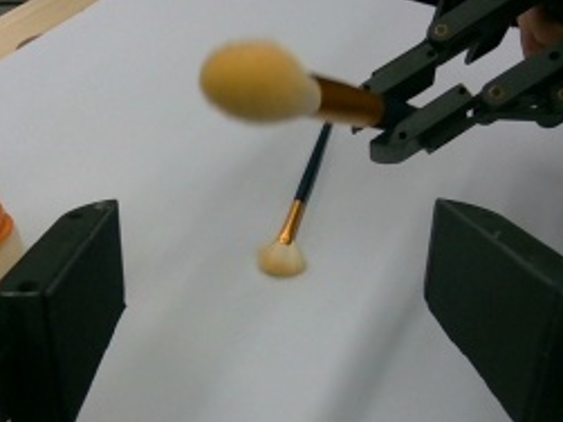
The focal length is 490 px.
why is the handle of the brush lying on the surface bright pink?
it isn't pink, the handle is dark with a coppery gold section near the bristles.

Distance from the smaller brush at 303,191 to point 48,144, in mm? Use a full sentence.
Point 48,144 and the smaller brush at 303,191 are 192 millimetres apart.

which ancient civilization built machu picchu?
the inca

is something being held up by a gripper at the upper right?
yes, a gripper there is holding a brush.

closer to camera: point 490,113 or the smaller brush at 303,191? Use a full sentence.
For point 490,113 versus the smaller brush at 303,191, closer to the camera is point 490,113.

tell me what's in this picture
a dark gripper at the upper right holds a fluffy makeup brush above a pale surface where another brush lies, with two black gripper jaws at the left and right edges.

